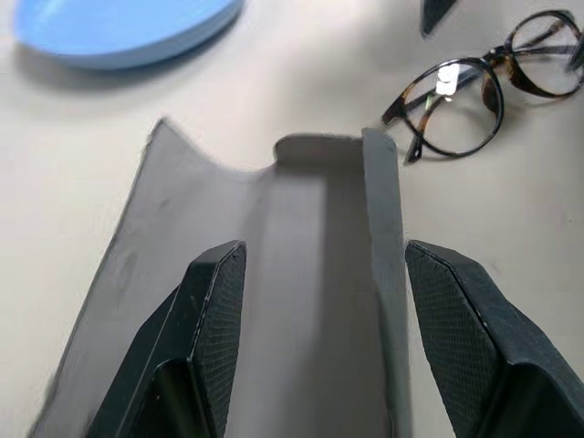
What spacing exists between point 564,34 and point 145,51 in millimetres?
256

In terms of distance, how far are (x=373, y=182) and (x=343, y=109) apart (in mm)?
81

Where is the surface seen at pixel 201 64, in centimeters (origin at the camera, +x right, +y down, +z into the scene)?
(-6.3, -10.7, 24.6)

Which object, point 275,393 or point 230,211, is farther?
point 230,211

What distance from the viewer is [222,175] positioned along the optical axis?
0.621 ft

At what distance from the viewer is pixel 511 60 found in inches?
7.75

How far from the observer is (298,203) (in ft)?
0.57

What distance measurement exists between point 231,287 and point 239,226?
0.292ft

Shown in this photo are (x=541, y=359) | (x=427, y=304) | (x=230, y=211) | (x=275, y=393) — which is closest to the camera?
(x=541, y=359)

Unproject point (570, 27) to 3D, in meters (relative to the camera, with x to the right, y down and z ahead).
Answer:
(0.163, -0.114, 0.211)

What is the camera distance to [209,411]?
64mm

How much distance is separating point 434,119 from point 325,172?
0.07 m

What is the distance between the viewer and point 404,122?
7.58 inches

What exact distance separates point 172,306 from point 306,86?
18.2 centimetres

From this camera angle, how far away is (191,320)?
65mm

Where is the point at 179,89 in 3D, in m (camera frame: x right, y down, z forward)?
(-0.074, -0.085, 0.234)

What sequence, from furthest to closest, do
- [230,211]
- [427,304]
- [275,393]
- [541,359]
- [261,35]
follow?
[261,35] > [230,211] > [275,393] > [427,304] > [541,359]

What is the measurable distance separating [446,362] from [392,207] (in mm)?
69

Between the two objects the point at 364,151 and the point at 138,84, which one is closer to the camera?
the point at 364,151

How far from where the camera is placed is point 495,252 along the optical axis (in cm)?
15.0

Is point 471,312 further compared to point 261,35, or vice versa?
point 261,35

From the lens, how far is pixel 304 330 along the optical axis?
5.51 inches

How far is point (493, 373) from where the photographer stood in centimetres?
5.9
